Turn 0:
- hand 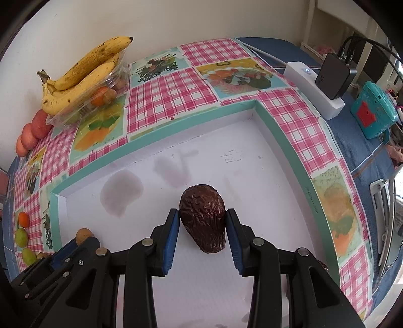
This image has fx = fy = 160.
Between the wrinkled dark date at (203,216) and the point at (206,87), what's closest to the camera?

Between the wrinkled dark date at (203,216) and the point at (206,87), the one more in the foreground is the wrinkled dark date at (203,216).

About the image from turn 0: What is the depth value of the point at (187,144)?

The camera's distance to the point at (187,144) comes out to 16.3 cm.

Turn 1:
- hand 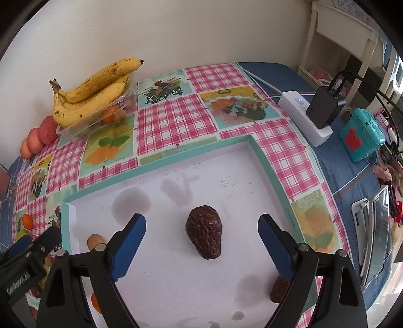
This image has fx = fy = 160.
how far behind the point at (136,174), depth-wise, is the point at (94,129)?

How much farther the point at (94,129) is than the point at (136,174) from the camera: 7.2 cm.

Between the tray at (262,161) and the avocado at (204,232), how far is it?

A string stretched from the avocado at (204,232) to the tray at (262,161) would measure 10.4 cm.

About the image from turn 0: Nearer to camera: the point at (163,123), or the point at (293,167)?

Comparing how far the point at (163,123) and the point at (293,167) are from the camera, the nearer is the point at (293,167).

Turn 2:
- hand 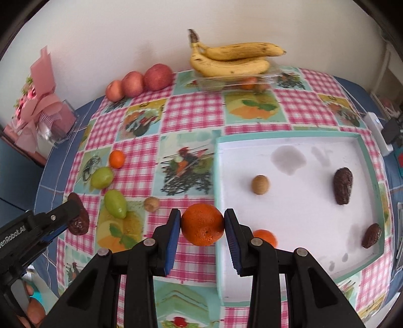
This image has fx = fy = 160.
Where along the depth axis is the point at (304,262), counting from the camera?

The z-distance from the camera to the point at (304,262) is 5.4 cm.

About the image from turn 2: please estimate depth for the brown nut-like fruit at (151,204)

The range from the camera to the brown nut-like fruit at (151,204) is 21.0 cm.

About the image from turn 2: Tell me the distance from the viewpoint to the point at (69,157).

The depth at the point at (69,157) is 34.7 cm.

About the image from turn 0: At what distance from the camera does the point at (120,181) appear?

The point at (120,181) is at a depth of 15.7 cm.

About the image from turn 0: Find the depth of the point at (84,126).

Looking through the camera, the point at (84,126) is about 20.6 cm away.

